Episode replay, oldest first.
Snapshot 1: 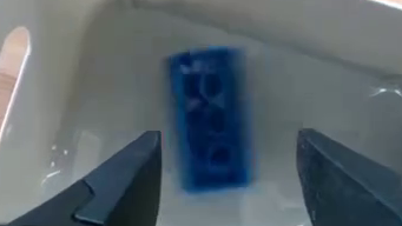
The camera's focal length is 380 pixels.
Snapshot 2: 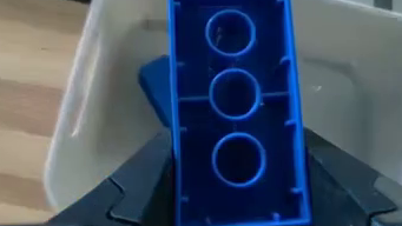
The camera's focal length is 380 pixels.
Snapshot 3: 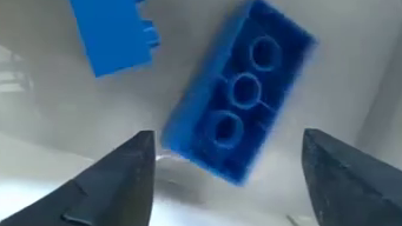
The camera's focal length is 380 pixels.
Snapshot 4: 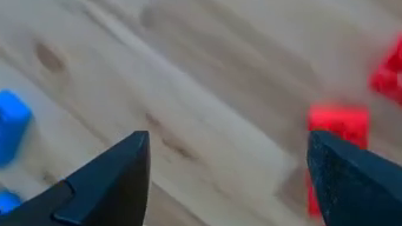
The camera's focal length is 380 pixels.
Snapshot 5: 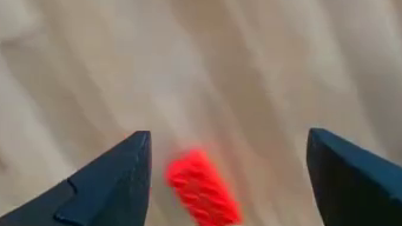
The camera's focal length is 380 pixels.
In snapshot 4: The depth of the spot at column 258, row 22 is 9.0 inches.
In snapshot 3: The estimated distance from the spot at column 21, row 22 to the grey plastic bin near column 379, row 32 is 6.2 inches.
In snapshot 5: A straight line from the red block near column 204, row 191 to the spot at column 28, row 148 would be 5.5 inches long.
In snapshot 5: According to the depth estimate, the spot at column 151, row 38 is 10.5 inches from the camera.
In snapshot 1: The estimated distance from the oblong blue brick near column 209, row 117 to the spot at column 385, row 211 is 5.3 inches.
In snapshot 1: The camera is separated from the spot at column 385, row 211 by 2.6 inches.
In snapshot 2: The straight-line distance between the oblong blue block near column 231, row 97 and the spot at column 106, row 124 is 6.8 inches.
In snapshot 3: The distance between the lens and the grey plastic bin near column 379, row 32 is 7.1 inches.
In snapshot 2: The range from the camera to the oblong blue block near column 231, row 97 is 3.8 inches.
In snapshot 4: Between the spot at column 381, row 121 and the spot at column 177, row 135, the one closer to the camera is the spot at column 381, row 121.
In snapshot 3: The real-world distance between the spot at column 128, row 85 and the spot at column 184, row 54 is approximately 1.1 inches.
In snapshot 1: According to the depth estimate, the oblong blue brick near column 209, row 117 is 7.7 inches from the camera.
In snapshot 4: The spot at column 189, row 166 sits 11.1 inches from the camera.
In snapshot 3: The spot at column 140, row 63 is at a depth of 4.9 inches.
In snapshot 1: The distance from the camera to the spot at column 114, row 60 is 8.0 inches.
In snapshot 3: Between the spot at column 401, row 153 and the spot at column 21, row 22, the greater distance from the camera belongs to the spot at column 401, row 153.
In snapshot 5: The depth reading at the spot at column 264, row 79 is 11.0 inches.
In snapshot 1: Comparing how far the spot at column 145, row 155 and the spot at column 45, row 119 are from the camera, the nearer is the spot at column 145, row 155.
